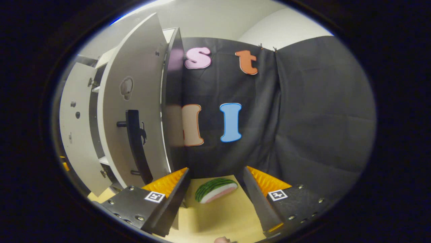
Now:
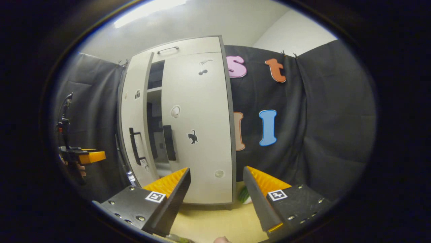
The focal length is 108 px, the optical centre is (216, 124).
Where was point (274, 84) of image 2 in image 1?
[241, 76]
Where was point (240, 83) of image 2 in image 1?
[201, 74]
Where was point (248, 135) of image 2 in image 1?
[207, 129]
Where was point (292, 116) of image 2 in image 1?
[261, 111]
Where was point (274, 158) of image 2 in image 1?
[238, 156]
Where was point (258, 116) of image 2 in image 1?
[218, 109]
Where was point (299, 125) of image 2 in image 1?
[270, 121]
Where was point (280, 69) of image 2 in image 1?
[253, 61]
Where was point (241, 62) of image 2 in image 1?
[207, 53]
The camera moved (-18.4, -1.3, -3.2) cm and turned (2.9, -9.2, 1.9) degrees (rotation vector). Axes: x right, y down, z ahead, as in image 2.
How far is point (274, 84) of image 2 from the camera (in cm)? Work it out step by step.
Match in image 1: (241, 76)
Lens distortion: too large to triangulate
Depth by eye ≈ 75.6 cm
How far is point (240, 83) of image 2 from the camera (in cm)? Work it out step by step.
Match in image 1: (201, 74)
Lens distortion: too large to triangulate
Depth by eye ≈ 75.0 cm
